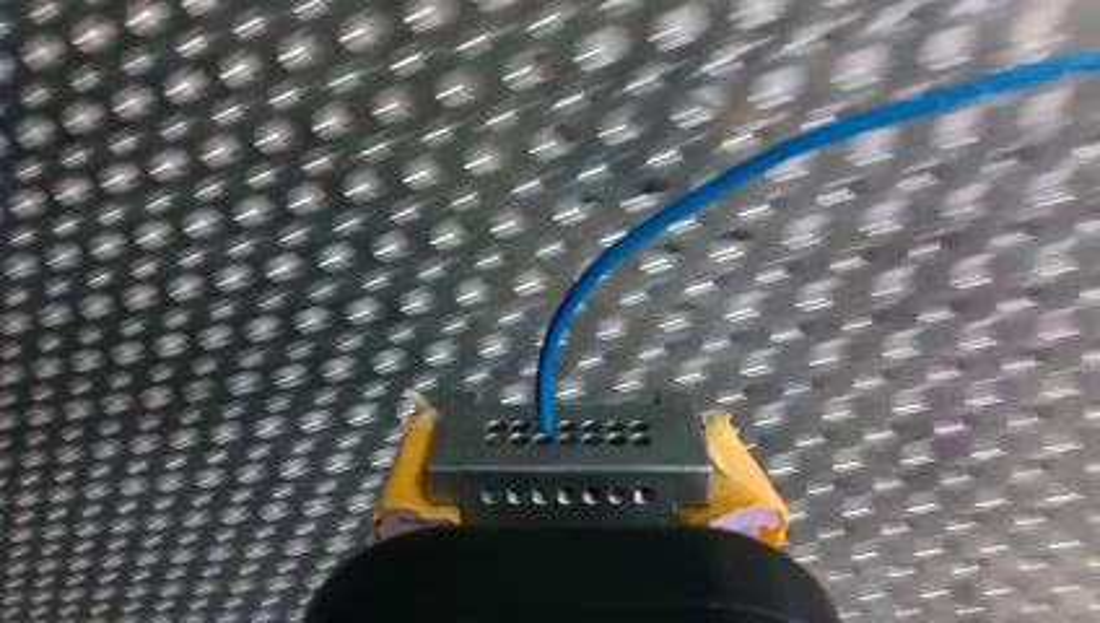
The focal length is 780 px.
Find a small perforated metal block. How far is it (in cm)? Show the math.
Position in the image: (613, 471)
Opposite edges: (431, 461), (706, 458)
Size in pixels = sqrt((706 - 431)^2 + (461 - 458)^2) = 275 px
Actual size: about 4.0 cm
Depth = focal length * actual size / size in pixels = 780 * 4.0 / 275 = 11.3 cm
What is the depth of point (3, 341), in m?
0.295
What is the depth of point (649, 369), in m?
0.245
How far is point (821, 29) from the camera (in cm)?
18.7
